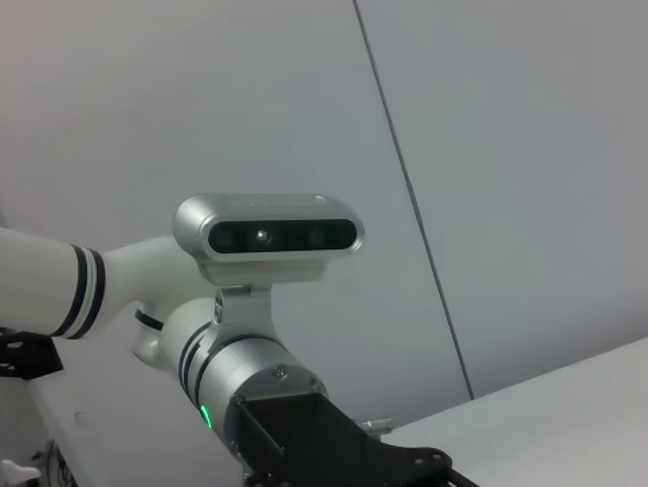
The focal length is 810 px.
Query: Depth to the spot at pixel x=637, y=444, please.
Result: It's 0.619 m away.
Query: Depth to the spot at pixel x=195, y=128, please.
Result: It's 0.780 m away.
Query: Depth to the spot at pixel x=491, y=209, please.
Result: It's 0.824 m away.
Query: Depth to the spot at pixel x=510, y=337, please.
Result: It's 0.849 m away.
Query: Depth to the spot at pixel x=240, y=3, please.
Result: It's 0.766 m away.
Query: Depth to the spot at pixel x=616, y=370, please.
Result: It's 0.768 m away.
